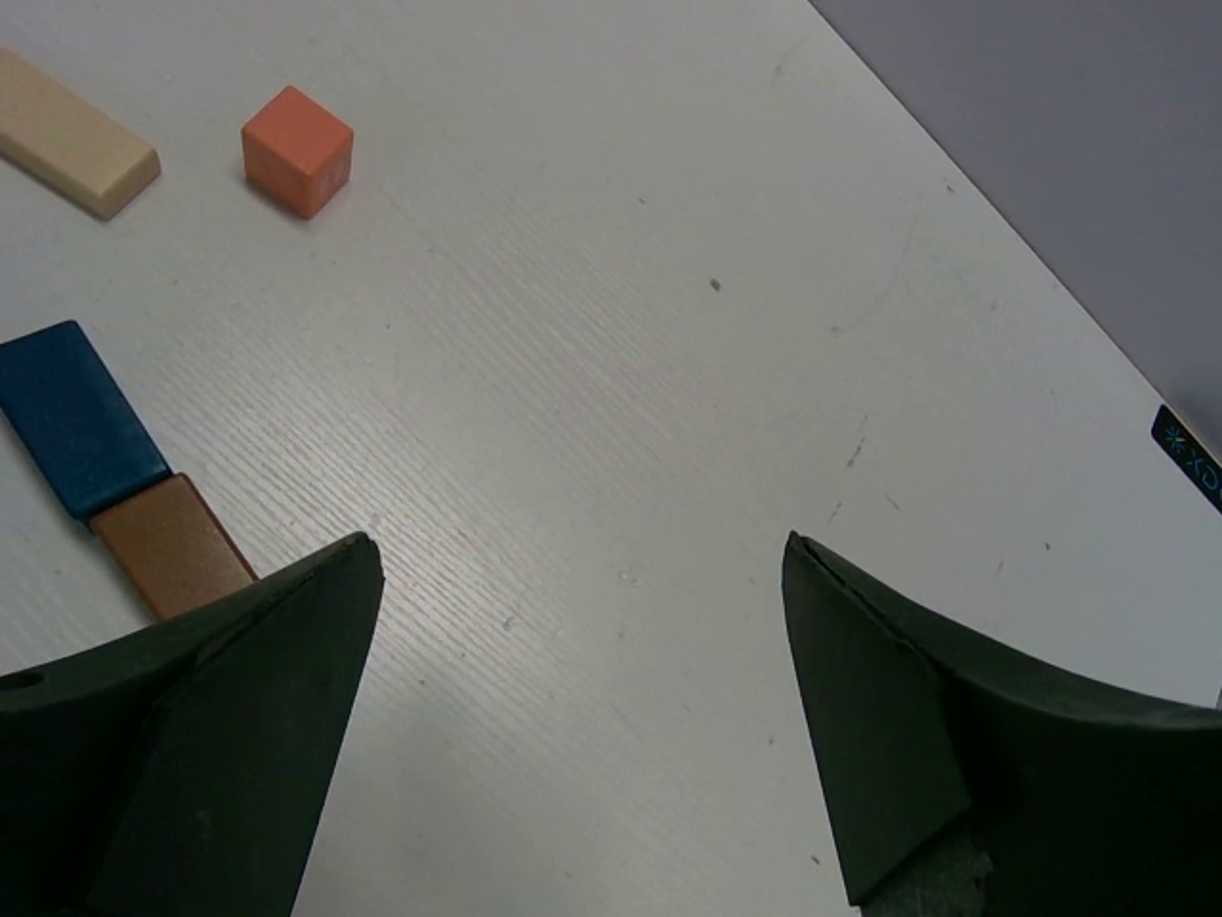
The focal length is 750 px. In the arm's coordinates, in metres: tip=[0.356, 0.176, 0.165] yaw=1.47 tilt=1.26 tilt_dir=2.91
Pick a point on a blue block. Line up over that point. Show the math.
Blue block: pixel (90, 447)
Going straight down, the gripper lands at: (440, 637)
Offset right in the image ≈ -0.117 m
Offset up in the image ≈ 0.046 m
Image right, in the arm's axes = (cos(yaw), sin(yaw)) = (cos(1.47), sin(1.47)) = (0.101, 0.995)
Image up, in the arm's axes = (-sin(yaw), cos(yaw)) = (-0.995, 0.101)
Move = offset right * image right + offset up * image up = -0.117 * (0.101, 0.995) + 0.046 * (-0.995, 0.101) = (-0.058, -0.112) m
Goal = tip + move = (0.356, 0.176) + (-0.058, -0.112) = (0.298, 0.064) m
Distance to move = sqrt((-0.058)^2 + (-0.112)^2) = 0.126 m
Lined up before the move (within 0.02 m)? 0.126 >= 0.02, so no
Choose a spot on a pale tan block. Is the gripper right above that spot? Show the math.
Pale tan block: pixel (52, 132)
Going straight down, the gripper lands at: (440, 637)
Offset right in the image ≈ -0.155 m
Offset up in the image ≈ 0.162 m
Image right, in the arm's axes = (cos(yaw), sin(yaw)) = (cos(1.47), sin(1.47)) = (0.101, 0.995)
Image up, in the arm's axes = (-sin(yaw), cos(yaw)) = (-0.995, 0.101)
Move = offset right * image right + offset up * image up = -0.155 * (0.101, 0.995) + 0.162 * (-0.995, 0.101) = (-0.177, -0.138) m
Goal = tip + move = (0.356, 0.176) + (-0.177, -0.138) = (0.179, 0.038) m
Distance to move = sqrt((-0.177)^2 + (-0.138)^2) = 0.224 m
Lined up (within 0.02 m)? 0.224 >= 0.02, so no
